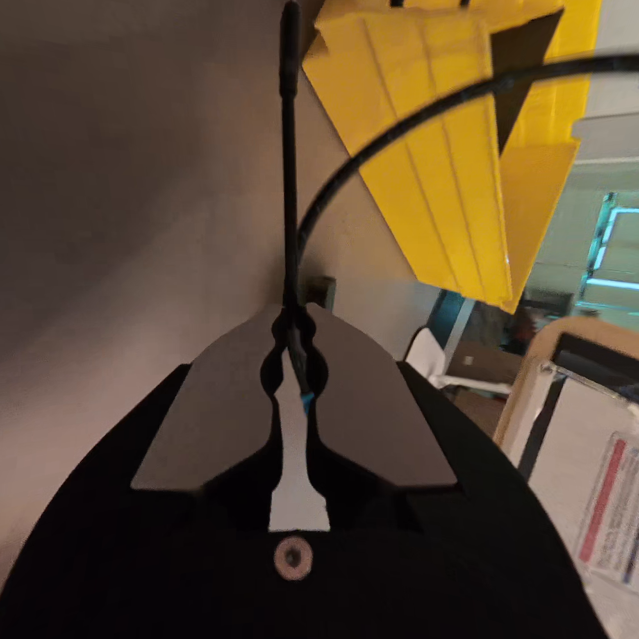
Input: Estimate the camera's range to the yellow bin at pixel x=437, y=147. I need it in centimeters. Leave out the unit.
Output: 19.6
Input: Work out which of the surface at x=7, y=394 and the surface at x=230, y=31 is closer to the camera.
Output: surface at x=7, y=394
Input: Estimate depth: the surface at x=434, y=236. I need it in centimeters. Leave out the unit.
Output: 29.0
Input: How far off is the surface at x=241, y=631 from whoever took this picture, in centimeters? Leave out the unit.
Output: 4.1
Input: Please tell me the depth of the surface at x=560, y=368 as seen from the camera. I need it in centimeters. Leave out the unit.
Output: 35.0
